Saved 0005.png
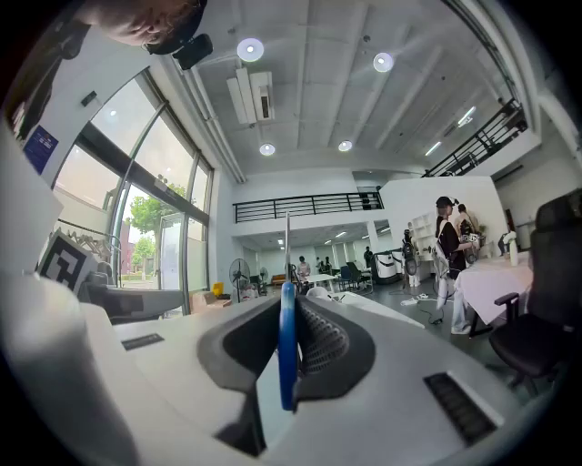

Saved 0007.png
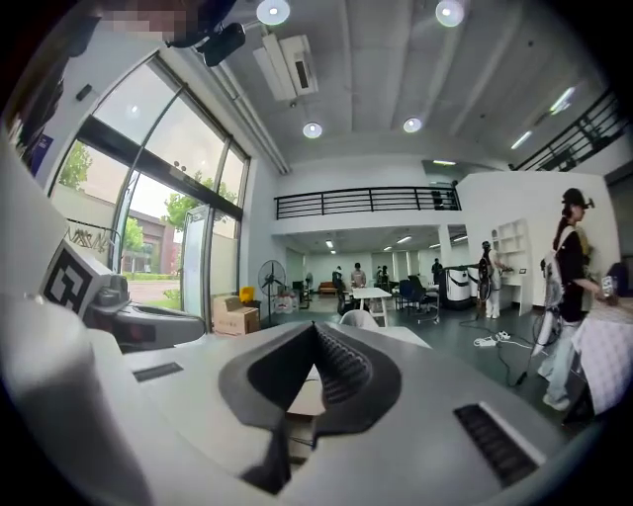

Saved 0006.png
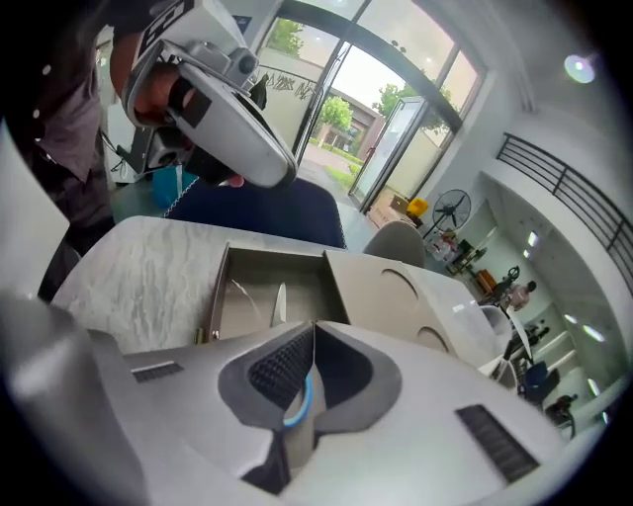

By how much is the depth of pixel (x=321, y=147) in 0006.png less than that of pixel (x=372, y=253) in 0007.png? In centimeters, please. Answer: 414 cm
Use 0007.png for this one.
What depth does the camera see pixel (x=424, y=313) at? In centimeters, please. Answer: 282 cm
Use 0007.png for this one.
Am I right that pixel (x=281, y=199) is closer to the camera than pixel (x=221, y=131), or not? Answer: No
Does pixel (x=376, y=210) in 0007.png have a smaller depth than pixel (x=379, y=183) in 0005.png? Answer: Yes
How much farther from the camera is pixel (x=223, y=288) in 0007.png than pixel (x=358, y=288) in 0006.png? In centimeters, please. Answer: 254 cm
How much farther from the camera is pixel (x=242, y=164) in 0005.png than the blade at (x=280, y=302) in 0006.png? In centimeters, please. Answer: 500 cm
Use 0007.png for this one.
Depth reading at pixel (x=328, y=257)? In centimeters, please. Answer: 705 cm
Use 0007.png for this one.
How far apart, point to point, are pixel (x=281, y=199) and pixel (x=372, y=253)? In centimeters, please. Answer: 462 cm
